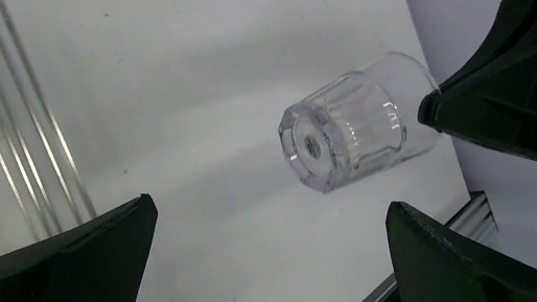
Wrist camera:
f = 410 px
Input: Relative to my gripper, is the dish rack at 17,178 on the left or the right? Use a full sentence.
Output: To bring the tool in line with the dish rack at 17,178, nudge it left.
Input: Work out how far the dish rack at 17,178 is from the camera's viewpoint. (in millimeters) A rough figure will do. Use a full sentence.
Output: Seen from the camera, the dish rack at 17,178 lies at a depth of 335 mm.
